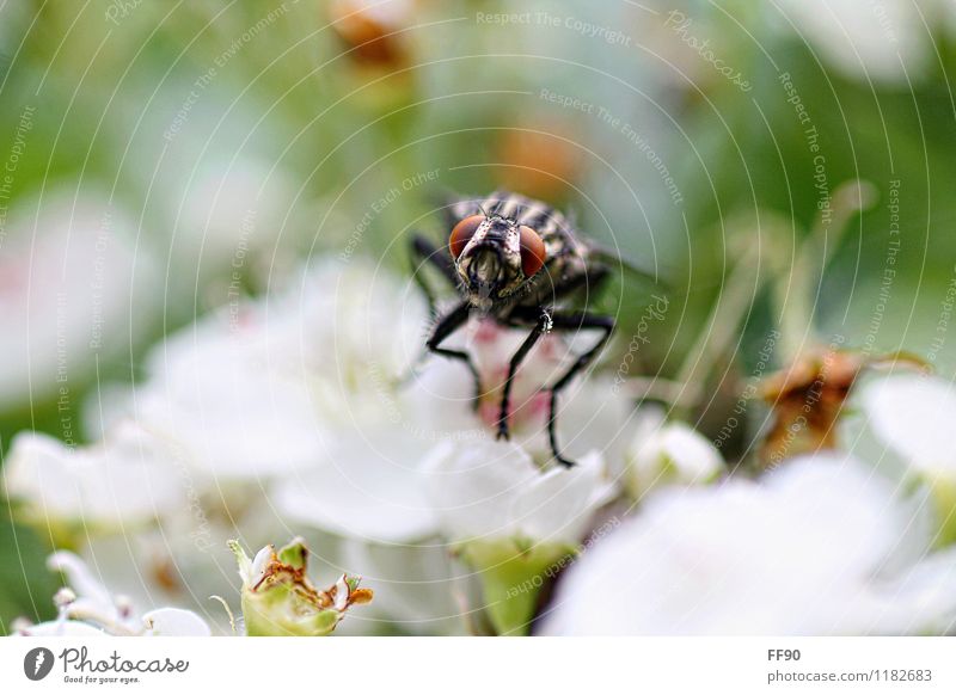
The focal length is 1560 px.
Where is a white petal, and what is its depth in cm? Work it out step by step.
Location: (742, 557)
Endpoints: (556, 600), (907, 524)
Span in pixels = √((907 − 556)² + (600 − 524)²) = 359 px
Real span ≈ 1.2 cm
Distance from the camera = focal length × real span / span in pixels = 1560 × 1.2 / 359 = 5.2 cm
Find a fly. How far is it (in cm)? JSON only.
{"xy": [516, 284], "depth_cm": 5.3}
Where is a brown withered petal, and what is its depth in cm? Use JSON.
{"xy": [813, 400], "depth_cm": 5.6}
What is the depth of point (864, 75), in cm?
6.4
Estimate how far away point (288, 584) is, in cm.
5.1
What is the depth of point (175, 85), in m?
0.068
